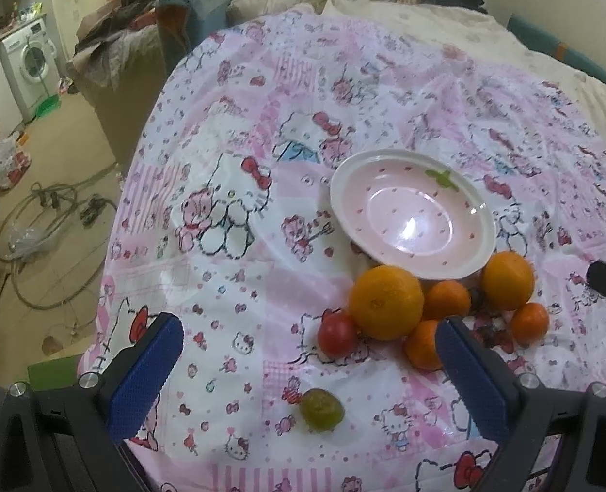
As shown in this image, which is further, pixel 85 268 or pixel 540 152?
pixel 85 268

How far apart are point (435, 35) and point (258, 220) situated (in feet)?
3.558

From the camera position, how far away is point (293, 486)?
15.6 centimetres

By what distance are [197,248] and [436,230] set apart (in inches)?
10.21

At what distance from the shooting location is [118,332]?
9.74 inches

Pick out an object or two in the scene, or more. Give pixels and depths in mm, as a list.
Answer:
- empty pink plate (355,182): 344 mm
- red tomato (338,333): 223 mm
- small green fruit (322,410): 180 mm
- big orange (387,303): 219 mm

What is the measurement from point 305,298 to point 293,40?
60.2 cm

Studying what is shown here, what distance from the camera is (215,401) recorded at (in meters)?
0.190

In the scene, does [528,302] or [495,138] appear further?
[495,138]

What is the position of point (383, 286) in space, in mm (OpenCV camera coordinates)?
(62, 32, 224)

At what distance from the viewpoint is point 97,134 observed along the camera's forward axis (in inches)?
49.45

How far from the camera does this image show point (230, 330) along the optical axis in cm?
22.7

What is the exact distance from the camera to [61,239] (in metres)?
0.880

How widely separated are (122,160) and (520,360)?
3.689 ft

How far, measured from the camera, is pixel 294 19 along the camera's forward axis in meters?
0.606

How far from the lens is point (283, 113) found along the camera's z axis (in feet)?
1.395

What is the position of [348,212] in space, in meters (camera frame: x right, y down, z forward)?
(0.049, -0.035, 0.316)

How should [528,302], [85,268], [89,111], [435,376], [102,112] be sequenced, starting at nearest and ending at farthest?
[435,376], [528,302], [102,112], [85,268], [89,111]
